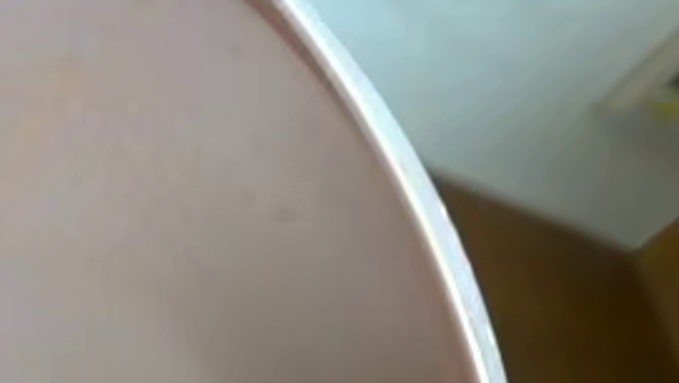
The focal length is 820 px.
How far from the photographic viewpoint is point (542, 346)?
25.57 inches

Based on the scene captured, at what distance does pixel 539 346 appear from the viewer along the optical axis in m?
0.647

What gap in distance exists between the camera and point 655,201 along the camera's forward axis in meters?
0.807

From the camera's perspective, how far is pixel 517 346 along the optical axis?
2.071 feet

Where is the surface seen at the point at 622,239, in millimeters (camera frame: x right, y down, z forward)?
(309, 52, 850)

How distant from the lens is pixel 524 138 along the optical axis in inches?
28.15

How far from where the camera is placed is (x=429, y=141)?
70.5 centimetres

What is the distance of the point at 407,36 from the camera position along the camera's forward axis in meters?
0.619

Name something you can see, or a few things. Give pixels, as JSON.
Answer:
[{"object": "white plate", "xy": [48, 234]}]

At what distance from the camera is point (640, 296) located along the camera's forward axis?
2.664ft
